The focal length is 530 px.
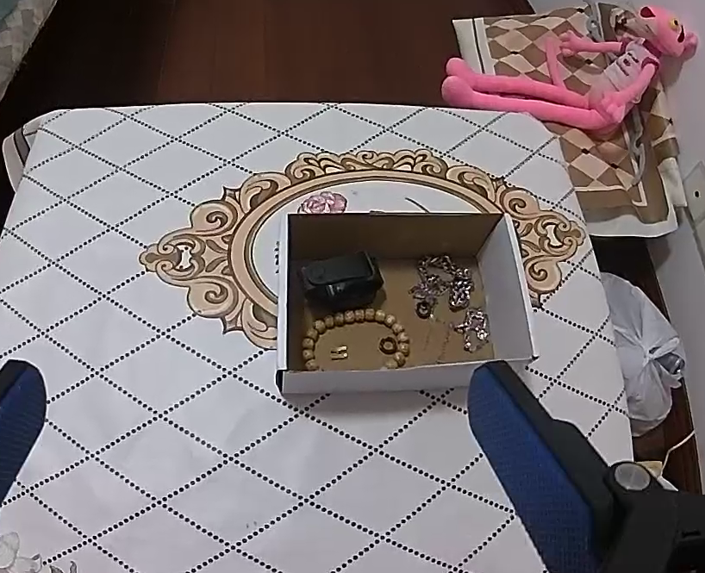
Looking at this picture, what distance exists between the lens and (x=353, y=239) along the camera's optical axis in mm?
422

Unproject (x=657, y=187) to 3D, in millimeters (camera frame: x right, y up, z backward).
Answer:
(555, 152, -825)

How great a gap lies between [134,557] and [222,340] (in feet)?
0.614

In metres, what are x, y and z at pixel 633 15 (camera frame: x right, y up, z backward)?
(0.572, 0.485, -0.819)

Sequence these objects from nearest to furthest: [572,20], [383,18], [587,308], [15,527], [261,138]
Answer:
[15,527] < [587,308] < [261,138] < [572,20] < [383,18]

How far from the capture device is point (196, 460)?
368mm

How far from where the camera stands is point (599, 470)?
0.083 m

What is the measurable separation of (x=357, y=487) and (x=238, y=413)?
106 millimetres

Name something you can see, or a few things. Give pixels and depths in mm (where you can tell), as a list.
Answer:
- shallow cardboard box [513, 295]: 394 mm
- black watch [338, 275]: 387 mm
- patterned table [207, 471]: 365 mm
- pink plush toy [624, 71]: 785 mm
- wooden bead bracelet [358, 339]

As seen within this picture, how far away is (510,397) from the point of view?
0.105 meters

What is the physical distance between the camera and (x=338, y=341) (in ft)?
1.379

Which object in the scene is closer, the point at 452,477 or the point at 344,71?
the point at 452,477

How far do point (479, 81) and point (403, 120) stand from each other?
0.425 metres

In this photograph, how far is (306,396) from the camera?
40.1 centimetres

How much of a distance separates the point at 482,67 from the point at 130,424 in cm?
86.6

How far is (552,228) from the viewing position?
49.4cm

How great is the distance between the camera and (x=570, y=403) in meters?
0.422

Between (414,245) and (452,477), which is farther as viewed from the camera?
(414,245)
